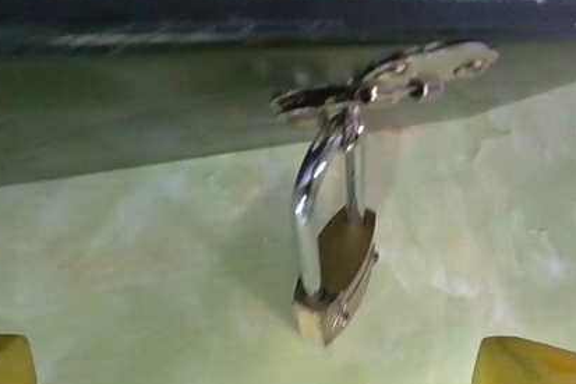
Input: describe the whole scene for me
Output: A brass-coloured padlock with a silver shackle hangs from a shiny metal hasp. Behind it is a pale green, marbled surface, with a darker band running across the top. Yellow gripper tips poke in at the bottom left and bottom right corners.
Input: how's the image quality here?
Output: It's a bit soft and grainy, but bright enough to make things out.
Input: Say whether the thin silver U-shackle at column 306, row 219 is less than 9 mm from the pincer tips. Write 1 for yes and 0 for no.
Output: 0
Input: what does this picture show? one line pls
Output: A padlock hanging from a metal hasp in front of a pale green marbled surface, with yellow gripper tips at the lower corners.
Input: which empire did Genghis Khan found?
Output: He founded the Mongol Empire.
